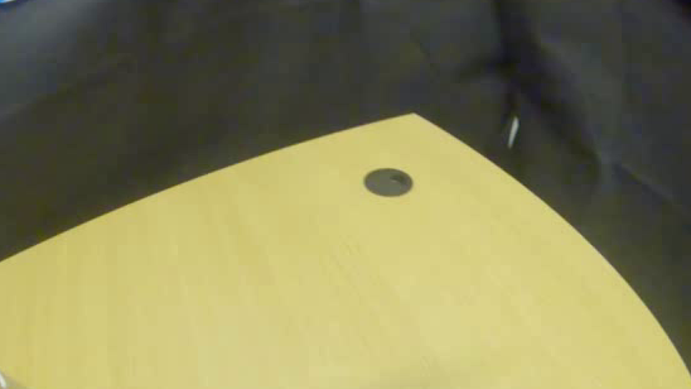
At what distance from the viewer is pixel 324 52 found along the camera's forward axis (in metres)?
0.634

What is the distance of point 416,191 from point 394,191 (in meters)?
0.027

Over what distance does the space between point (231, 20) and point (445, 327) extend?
51.8cm

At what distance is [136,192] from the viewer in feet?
1.964

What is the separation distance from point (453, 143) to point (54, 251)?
0.559 metres

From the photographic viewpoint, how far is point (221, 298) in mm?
349

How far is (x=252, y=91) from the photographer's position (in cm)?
61.4

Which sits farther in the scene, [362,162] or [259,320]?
[362,162]

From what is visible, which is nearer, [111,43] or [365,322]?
[365,322]

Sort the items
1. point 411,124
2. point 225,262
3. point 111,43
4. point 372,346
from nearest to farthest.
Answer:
point 372,346, point 225,262, point 111,43, point 411,124

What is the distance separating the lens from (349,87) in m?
0.679

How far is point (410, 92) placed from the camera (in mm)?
725

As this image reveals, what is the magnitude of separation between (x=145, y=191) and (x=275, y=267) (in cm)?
33.9

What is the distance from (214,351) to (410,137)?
0.435m

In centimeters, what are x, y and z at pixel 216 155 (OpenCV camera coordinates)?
(-19.3, -7.3, 63.3)

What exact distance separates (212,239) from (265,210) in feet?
0.239

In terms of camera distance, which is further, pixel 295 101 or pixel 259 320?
pixel 295 101

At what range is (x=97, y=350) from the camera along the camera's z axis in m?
0.295

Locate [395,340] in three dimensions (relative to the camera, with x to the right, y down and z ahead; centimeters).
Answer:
(4.3, 12.1, 30.5)

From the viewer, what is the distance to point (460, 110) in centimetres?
77.7

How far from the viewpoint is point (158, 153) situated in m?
0.589

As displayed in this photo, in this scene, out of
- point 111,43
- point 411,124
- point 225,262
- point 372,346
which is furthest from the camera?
point 411,124

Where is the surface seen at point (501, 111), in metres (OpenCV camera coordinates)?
(0.330, -0.215, 0.811)
